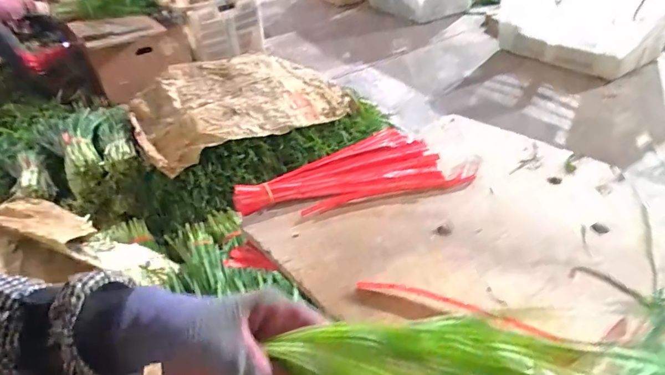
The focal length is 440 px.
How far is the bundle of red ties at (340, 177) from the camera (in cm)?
74.8
